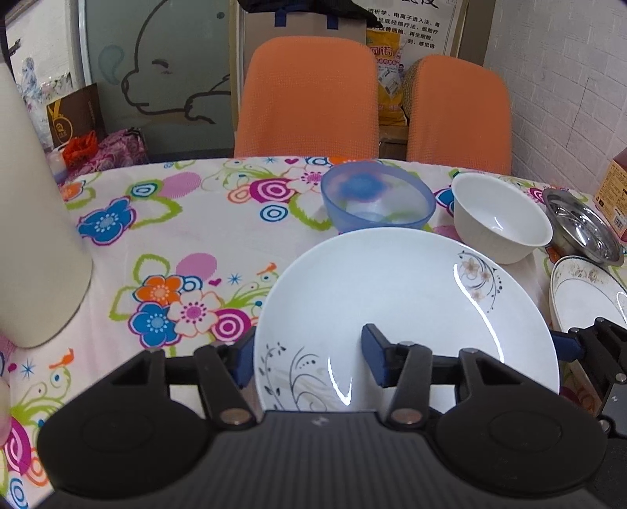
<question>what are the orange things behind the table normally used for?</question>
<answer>sitting on</answer>
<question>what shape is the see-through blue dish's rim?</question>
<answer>Its rim is round.</answer>
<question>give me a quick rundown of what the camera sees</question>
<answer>A table with a colorful floral cloth holds a big white plate near the gripper, with a blue see-through bowl, a white bowl, a shiny metal bowl and a smaller patterned plate around it. Two orange chairs stand behind the table. A tall off-white object is at the left edge, and there's a pale brick-patterned wall at the back right.</answer>
<question>Say the depth of the large white plate at (392, 294).</question>
<answer>about 17.6 centimeters</answer>
